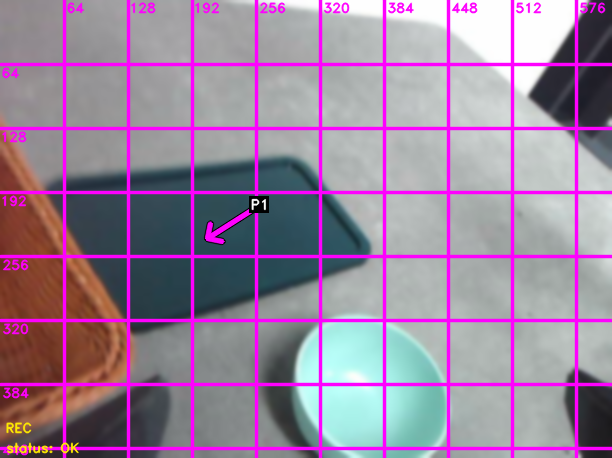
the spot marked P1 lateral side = Left
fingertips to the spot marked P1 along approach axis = 353 millimeters
